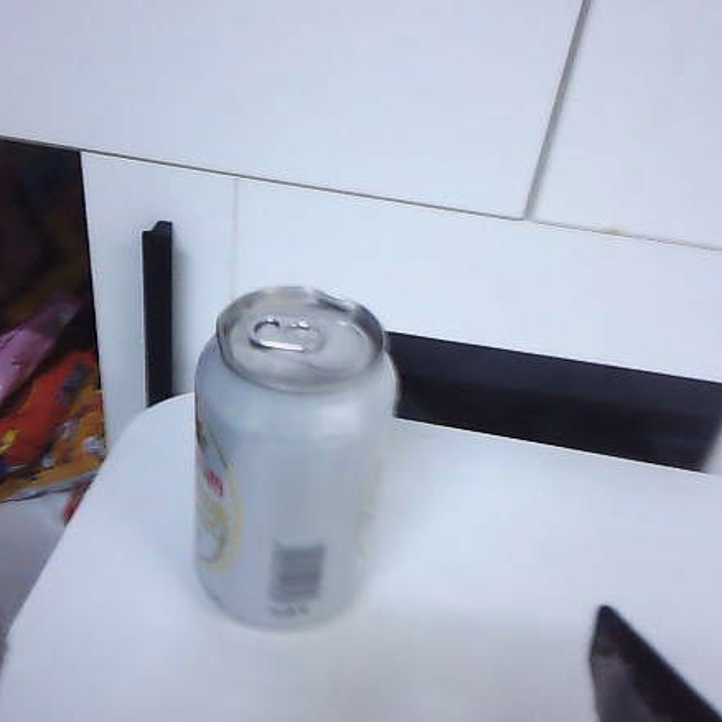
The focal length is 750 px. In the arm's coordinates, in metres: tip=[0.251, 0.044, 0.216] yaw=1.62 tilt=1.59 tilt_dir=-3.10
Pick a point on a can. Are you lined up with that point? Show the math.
Can: at (294, 384)
Spot straight below the gripper: below the image
Offset right in the image: about -0.010 m
Offset up in the image: about 0.112 m
Image right, in the arm's axes = (cos(yaw), sin(yaw)) = (cos(1.62), sin(1.62)) = (-0.049, 0.999)
Image up, in the arm's axes = (-sin(yaw), cos(yaw)) = (-0.999, -0.049)
Move = offset right * image right + offset up * image up = -0.010 * (-0.049, 0.999) + 0.112 * (-0.999, -0.049) = (-0.111, -0.015) m
Target = tip + move = (0.251, 0.044) + (-0.111, -0.015) = (0.140, 0.029) m
Distance to move = sqrt((-0.111)^2 + (-0.015)^2) = 0.112 m
Lined up (within 0.02 m)? 0.112 >= 0.02, so no
